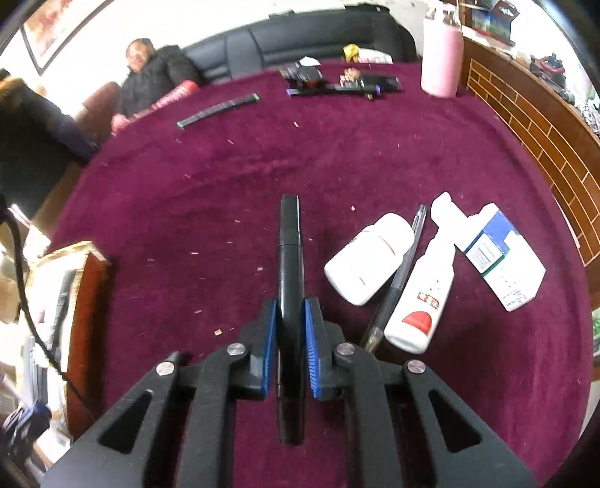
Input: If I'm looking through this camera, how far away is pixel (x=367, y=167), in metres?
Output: The camera is 0.216 metres from pixel (x=367, y=167).
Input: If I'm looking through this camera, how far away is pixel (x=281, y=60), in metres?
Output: The camera is 0.937 metres from pixel (x=281, y=60).
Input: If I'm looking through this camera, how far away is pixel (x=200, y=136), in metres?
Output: The camera is 0.314 metres from pixel (x=200, y=136).
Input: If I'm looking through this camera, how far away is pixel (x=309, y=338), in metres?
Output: The camera is 0.093 metres from pixel (x=309, y=338).
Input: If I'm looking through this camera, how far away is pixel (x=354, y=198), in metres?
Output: The camera is 0.200 metres from pixel (x=354, y=198).
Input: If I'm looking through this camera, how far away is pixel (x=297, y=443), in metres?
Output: The camera is 0.087 metres from pixel (x=297, y=443).
